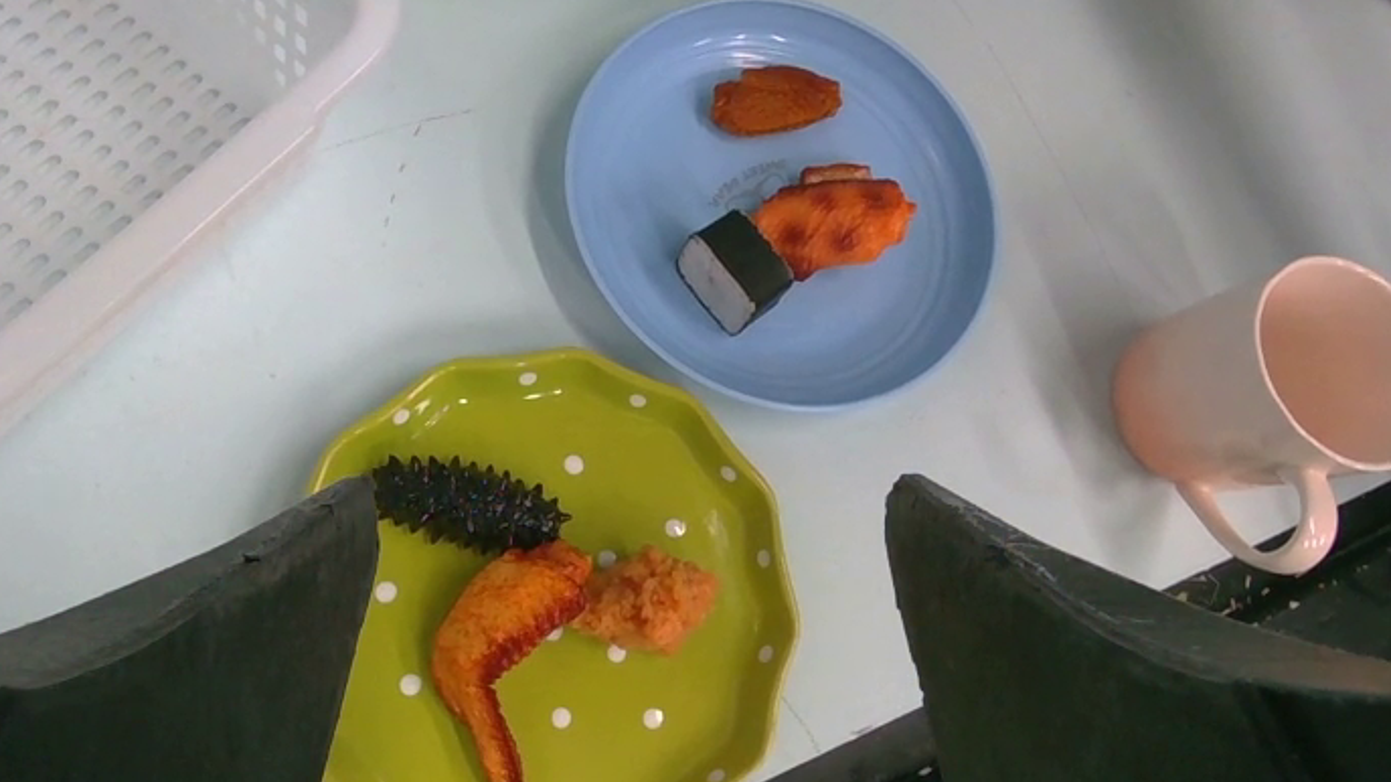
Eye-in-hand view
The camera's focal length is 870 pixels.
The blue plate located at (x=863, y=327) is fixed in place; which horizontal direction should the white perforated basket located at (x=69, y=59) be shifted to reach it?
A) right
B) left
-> A) right
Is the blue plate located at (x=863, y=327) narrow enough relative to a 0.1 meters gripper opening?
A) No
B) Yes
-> A) No
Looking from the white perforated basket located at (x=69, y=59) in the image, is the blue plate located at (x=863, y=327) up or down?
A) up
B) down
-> B) down
